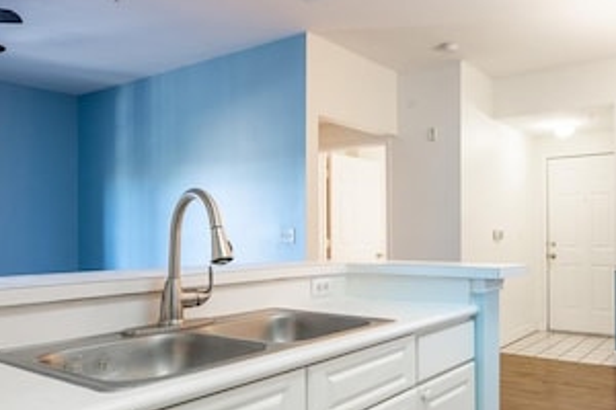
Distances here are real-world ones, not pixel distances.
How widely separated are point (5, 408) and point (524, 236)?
5.23 metres

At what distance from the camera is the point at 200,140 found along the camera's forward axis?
16.5 ft

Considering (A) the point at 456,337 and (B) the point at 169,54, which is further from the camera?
(B) the point at 169,54

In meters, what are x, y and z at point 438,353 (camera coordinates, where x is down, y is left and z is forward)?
(0.48, -0.42, 1.60)

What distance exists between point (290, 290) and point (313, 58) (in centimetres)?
260

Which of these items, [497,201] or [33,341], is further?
[497,201]

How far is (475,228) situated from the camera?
4517 millimetres

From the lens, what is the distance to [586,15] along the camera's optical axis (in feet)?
10.9

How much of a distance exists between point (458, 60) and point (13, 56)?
3719 mm

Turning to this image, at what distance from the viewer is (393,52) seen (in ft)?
14.4

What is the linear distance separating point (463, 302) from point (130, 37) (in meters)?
3.65

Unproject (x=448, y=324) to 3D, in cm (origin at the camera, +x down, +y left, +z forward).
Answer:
(40, -47, 166)

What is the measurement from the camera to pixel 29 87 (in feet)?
20.5

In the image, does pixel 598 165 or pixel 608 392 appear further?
pixel 598 165

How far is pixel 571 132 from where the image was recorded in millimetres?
4954

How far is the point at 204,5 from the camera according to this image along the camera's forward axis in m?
3.81

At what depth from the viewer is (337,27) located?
4.00m

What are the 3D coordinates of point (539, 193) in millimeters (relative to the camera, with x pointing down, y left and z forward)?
(-136, -2643, 5540)

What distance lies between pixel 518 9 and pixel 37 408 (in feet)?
11.3

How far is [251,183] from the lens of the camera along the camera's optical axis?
452cm

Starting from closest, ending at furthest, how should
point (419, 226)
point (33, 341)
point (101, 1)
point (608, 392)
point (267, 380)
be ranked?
point (267, 380) → point (33, 341) → point (608, 392) → point (101, 1) → point (419, 226)

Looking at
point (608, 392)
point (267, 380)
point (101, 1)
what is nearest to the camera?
point (267, 380)

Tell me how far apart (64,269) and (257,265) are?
15.6 feet
